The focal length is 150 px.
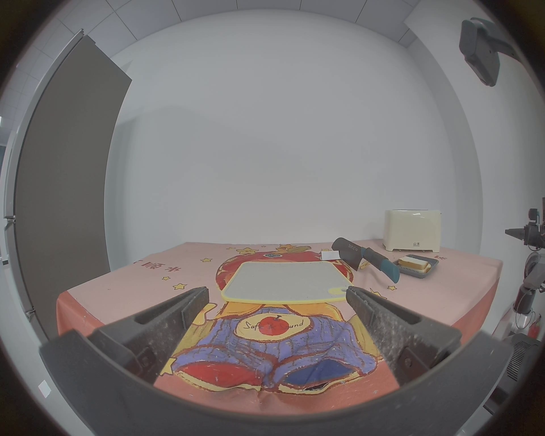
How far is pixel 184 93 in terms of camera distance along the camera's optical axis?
0.664 meters

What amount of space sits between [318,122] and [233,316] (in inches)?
33.12

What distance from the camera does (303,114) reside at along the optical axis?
66.1 cm

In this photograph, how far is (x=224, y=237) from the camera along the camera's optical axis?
27.50 inches

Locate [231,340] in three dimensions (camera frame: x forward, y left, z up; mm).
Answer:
(151, 54, -153)

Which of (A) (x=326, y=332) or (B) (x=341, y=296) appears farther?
(B) (x=341, y=296)

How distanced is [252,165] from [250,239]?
0.349 meters

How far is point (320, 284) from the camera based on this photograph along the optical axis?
29.0cm

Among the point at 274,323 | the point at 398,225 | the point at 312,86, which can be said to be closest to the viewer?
the point at 274,323

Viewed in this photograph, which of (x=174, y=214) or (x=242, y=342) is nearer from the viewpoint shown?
(x=242, y=342)

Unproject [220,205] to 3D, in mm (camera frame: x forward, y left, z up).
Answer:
(692, 259, 61)

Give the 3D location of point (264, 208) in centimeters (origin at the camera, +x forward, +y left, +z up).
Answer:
(68.9, 4.7, 4.7)

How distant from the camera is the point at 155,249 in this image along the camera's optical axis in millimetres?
704

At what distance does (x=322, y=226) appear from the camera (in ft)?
2.256

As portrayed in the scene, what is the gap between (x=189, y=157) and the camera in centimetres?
68.3

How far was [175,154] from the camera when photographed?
0.684m

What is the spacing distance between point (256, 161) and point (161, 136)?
62.9cm

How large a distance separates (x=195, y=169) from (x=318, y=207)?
25.43 inches

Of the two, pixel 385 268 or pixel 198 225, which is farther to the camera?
pixel 198 225

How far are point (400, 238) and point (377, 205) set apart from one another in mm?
261

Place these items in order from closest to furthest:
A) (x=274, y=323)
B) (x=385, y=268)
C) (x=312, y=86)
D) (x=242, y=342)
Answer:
(x=242, y=342)
(x=274, y=323)
(x=385, y=268)
(x=312, y=86)

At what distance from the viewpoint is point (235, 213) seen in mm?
693

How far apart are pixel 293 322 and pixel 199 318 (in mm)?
141
